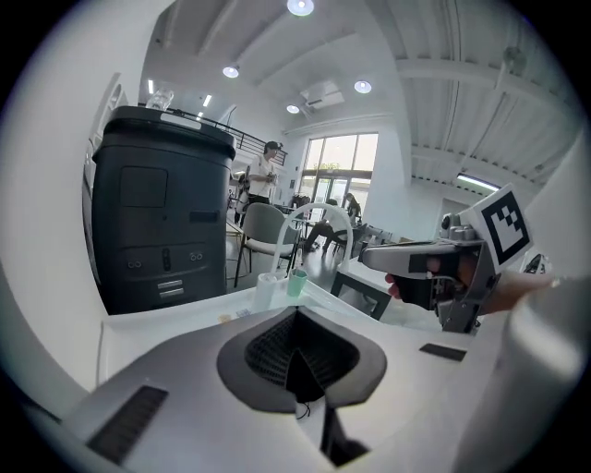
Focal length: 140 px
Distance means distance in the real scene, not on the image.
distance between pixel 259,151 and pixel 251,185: 16ft.
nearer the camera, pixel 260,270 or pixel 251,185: Pixel 260,270.
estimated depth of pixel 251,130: 16ft.
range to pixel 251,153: 17ft.
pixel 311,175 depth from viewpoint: 20ft.
